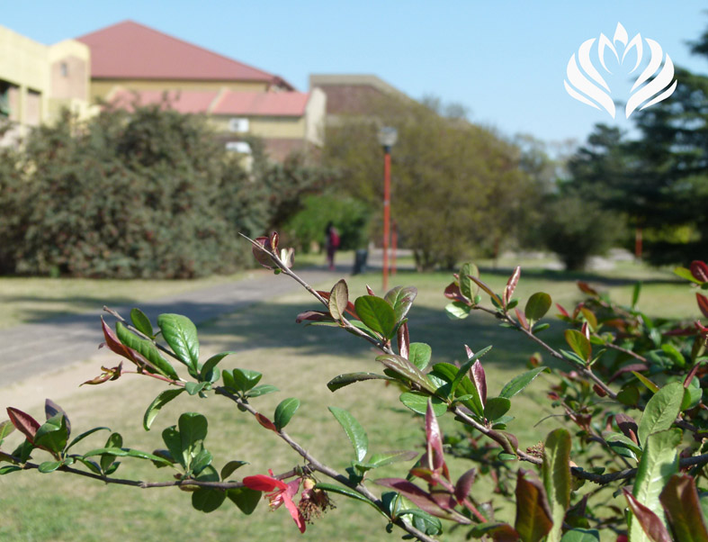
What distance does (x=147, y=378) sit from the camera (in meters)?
6.82

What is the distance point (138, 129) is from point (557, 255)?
1367 cm

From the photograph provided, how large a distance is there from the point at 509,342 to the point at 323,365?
2.78m

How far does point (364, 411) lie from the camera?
579cm

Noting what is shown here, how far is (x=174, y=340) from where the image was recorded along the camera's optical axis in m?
1.08

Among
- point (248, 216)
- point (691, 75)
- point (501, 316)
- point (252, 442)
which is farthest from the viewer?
point (248, 216)

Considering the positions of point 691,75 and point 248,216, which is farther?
point 248,216

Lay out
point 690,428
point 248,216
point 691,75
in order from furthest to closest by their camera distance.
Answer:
point 248,216, point 691,75, point 690,428

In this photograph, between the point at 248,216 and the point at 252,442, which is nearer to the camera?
the point at 252,442

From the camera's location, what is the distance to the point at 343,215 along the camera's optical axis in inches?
1070

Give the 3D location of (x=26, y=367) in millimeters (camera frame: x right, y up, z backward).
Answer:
(-3093, -913, -7312)

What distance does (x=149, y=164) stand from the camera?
18562 mm

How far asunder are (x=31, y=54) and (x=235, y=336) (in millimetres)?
17743

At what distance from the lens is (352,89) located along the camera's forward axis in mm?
45312

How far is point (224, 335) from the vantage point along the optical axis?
9727 millimetres

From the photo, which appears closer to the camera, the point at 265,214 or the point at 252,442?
the point at 252,442

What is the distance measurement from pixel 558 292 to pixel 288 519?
13793mm

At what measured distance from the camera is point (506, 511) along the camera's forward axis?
384 cm

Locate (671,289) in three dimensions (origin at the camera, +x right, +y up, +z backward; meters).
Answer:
(7.52, -0.44, -18.33)

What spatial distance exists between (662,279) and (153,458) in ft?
72.4

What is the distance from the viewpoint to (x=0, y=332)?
9.57m

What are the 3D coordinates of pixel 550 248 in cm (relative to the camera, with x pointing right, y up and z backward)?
(623, 70, -2458)

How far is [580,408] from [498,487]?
944 millimetres
